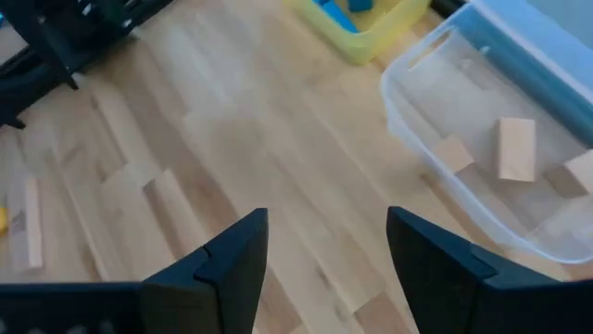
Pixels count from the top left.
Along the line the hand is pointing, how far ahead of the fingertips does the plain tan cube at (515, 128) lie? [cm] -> Around 18 cm.
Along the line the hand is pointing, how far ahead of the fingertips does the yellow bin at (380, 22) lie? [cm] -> Around 25 cm.
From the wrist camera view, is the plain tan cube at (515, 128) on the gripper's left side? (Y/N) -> N.
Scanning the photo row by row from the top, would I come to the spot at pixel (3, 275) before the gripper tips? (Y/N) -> N.
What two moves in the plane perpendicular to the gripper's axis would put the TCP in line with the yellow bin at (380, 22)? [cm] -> Right by 7 cm, then up by 9 cm.
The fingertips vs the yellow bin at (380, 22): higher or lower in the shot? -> Lower.
